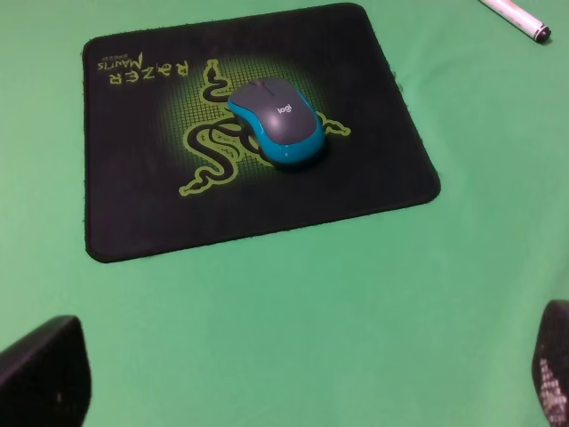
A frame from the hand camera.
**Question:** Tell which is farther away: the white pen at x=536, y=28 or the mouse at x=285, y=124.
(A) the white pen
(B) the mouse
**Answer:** (A)

